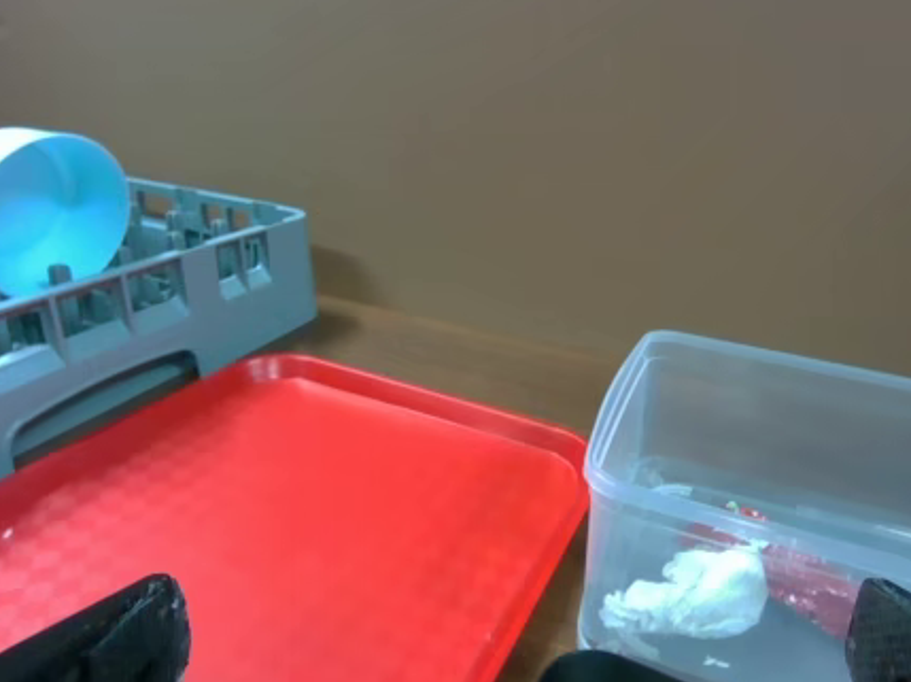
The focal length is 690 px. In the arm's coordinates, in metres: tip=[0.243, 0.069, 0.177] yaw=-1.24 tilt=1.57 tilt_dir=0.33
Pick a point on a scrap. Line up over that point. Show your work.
Scrap: at (697, 593)
Spot straight below the gripper: below the picture
Gap right in the picture ~ 0.088 m
Gap up in the picture ~ 0.153 m
Picture right, in the arm's axes = (cos(yaw), sin(yaw)) = (cos(-1.24), sin(-1.24)) = (0.325, -0.946)
Picture up, in the arm's axes = (-sin(yaw), cos(yaw)) = (0.946, 0.325)
Move = gap right * picture right + gap up * picture up = 0.088 * (0.325, -0.946) + 0.153 * (0.946, 0.325) = (0.173, -0.034) m
New position = tip + move = (0.243, 0.069) + (0.173, -0.034) = (0.416, 0.035) m
Length of the move = sqrt(0.173**2 + (-0.034)**2) = 0.176 m
Lined up to begin with (within 0.02 m)? 0.176 >= 0.02, so no
